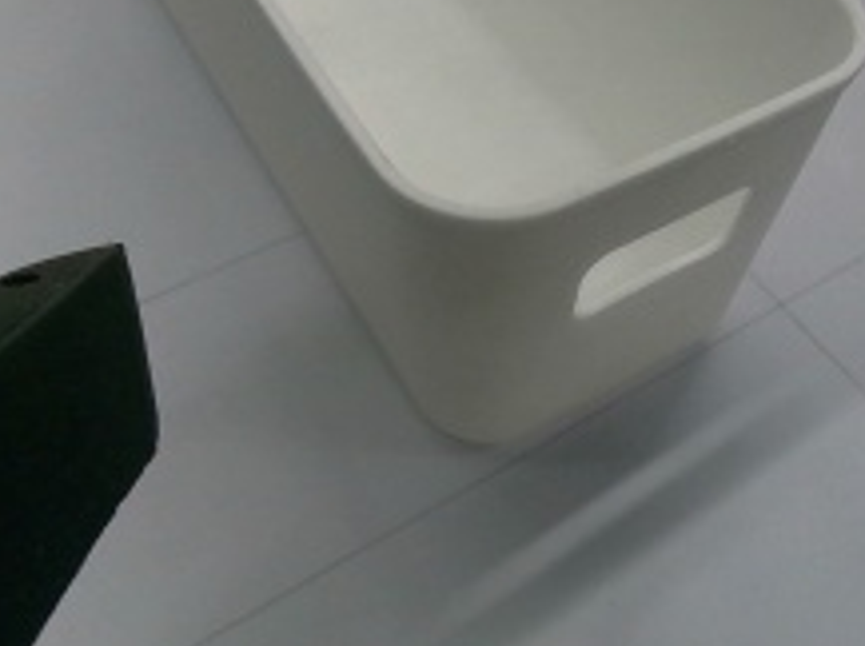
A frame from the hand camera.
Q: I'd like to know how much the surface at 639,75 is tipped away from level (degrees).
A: 89 deg
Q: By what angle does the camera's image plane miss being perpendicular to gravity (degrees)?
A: 34 deg
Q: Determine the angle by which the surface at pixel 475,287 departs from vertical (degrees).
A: 5 deg
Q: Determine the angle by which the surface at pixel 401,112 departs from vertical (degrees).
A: 89 deg
